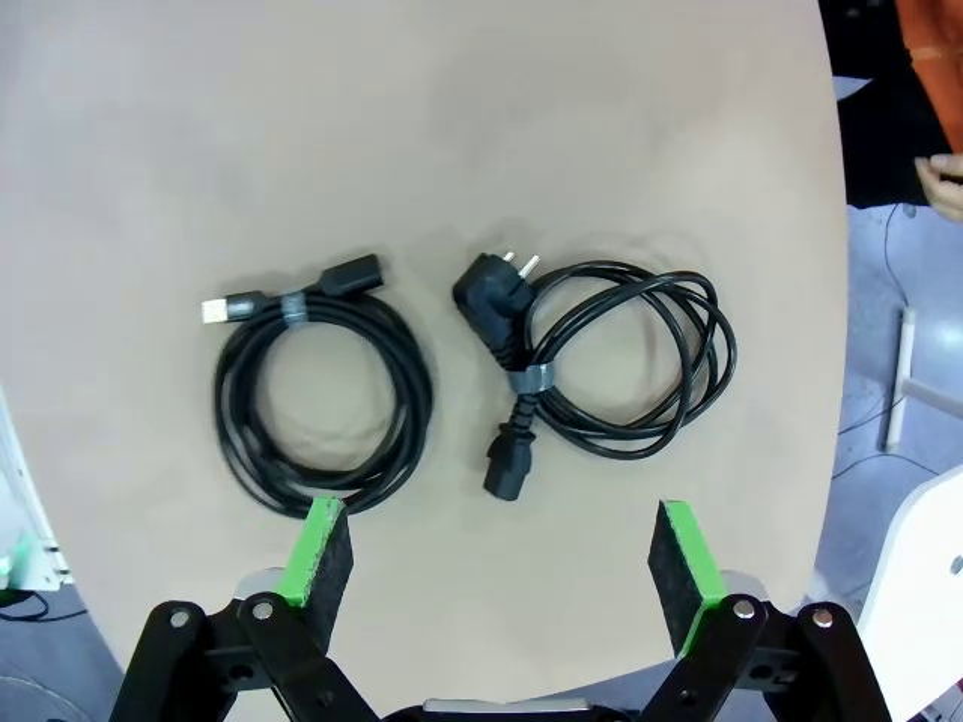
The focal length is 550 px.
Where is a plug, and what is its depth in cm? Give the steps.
Pixel: (492, 294)
Edge pixels: (454, 289), (524, 312)
Apparent span = √((524 - 454)² + (312 - 289)²) = 74 px
Actual span ≈ 3.8 cm
Depth = focal length · actual span / apparent span = 550 · 3.8 / 74 = 28.2 cm
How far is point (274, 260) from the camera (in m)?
0.277
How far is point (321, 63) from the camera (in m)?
0.253
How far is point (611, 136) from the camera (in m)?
0.287
